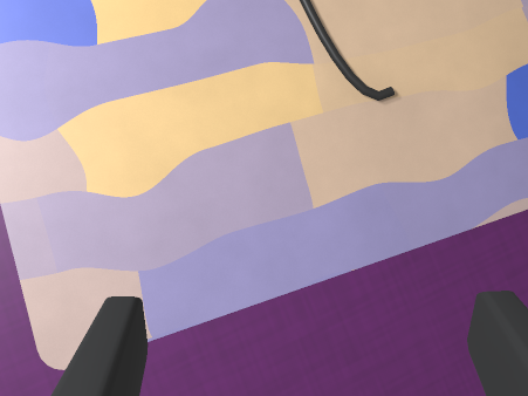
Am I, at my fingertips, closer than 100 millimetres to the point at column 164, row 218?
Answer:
no
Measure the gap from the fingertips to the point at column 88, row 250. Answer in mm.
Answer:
258
